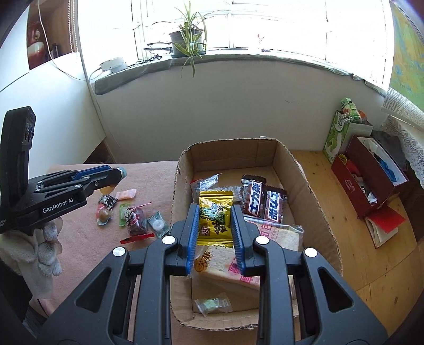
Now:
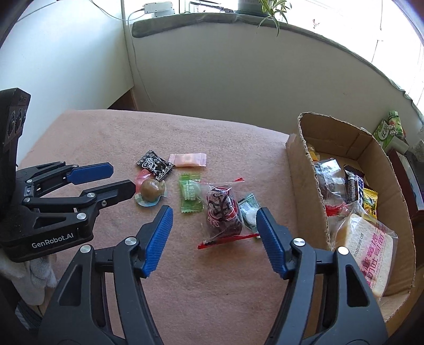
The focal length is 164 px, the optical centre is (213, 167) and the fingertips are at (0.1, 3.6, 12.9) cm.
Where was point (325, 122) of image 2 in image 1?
[215, 145]
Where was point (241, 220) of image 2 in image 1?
[143, 226]
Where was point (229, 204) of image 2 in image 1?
[132, 216]
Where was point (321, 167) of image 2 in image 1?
[200, 183]
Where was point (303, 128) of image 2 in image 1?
[194, 157]
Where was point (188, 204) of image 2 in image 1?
[122, 221]
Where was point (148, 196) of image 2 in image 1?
[102, 219]
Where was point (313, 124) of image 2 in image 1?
[203, 151]
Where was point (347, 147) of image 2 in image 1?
[254, 158]
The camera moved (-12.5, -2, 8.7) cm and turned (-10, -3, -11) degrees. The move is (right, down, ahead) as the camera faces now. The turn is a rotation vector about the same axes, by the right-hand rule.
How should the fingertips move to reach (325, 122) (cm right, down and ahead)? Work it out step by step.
In image 1: (215, 145)
Lens distortion: too large to triangulate
Depth by eye ~ 18.1 cm
Right of the camera ~ 15.6 cm
Down from the camera ~ -6.2 cm
From the fingertips = (right, down, depth) - fingertips = (15.6, -6.2, 18.1) - (0.1, 3.6, 12.9) = (15.5, -9.8, 5.2) cm
Would closing now pinch that exact spot? no
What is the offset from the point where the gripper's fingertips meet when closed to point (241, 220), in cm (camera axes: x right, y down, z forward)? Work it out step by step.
In image 1: (143, 226)
Lens distortion: too large to triangulate
Depth by eye ~ 13.9 cm
Right of the camera ~ 2.5 cm
Down from the camera ~ 4.7 cm
From the fingertips = (right, down, depth) - fingertips = (2.5, 4.7, 13.9) - (0.1, 3.6, 12.9) = (2.4, 1.1, 1.0) cm
Would closing now pinch that exact spot? maybe
